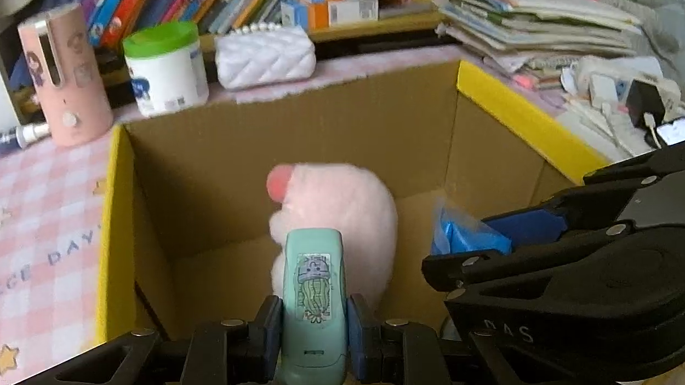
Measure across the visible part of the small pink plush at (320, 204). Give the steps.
Real size ≈ 8.7 cm
Endpoints: (271, 170), (394, 257)
Apparent size = √((394 - 271)² + (257 - 170)²) = 151 px
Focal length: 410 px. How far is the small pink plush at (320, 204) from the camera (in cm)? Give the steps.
Depth = focal length × real size / apparent size = 410 × 8.7 / 151 = 23.6 cm
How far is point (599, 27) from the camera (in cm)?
46.6
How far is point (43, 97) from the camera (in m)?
0.396
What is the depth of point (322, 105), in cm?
25.8
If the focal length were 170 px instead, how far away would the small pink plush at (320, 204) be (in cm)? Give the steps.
Depth = focal length × real size / apparent size = 170 × 8.7 / 151 = 9.8 cm
